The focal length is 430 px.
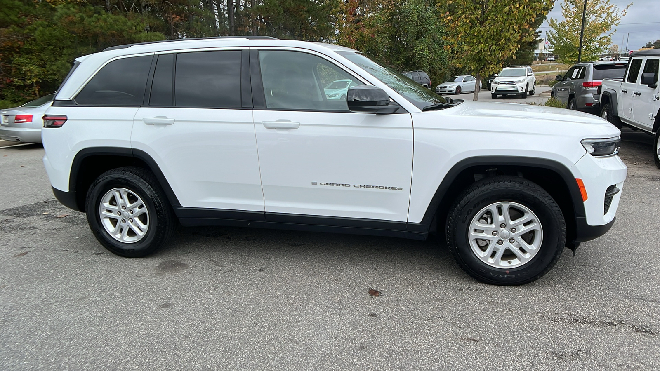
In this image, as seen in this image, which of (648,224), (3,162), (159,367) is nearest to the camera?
(159,367)

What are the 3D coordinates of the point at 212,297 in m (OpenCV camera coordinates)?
(-0.88, 0.84, 3.22)

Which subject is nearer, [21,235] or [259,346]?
[259,346]

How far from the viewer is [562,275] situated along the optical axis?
136 inches

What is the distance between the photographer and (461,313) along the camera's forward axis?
2.94 meters

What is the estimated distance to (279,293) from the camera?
3.26m

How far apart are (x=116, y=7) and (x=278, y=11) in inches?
241

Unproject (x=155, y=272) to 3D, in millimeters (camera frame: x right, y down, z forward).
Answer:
(-1492, 745, 3672)

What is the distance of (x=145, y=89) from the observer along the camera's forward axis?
3.75m

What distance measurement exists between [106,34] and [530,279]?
49.4 feet

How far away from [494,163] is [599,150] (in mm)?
737

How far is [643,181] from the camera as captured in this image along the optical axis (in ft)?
20.9

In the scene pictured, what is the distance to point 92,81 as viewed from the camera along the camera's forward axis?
12.7ft

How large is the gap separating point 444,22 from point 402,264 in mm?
9280

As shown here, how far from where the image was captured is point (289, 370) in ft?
7.96

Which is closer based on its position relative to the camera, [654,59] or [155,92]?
[155,92]

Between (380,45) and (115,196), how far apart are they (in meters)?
21.2

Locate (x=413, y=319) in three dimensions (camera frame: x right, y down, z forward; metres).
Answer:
(0.56, 0.90, 2.88)

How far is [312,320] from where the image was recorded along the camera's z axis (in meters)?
2.89

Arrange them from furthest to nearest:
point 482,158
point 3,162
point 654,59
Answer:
1. point 3,162
2. point 654,59
3. point 482,158

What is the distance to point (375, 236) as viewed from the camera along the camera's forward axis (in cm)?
442

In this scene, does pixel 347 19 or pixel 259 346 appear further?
pixel 347 19

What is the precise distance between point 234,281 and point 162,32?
16.0 m
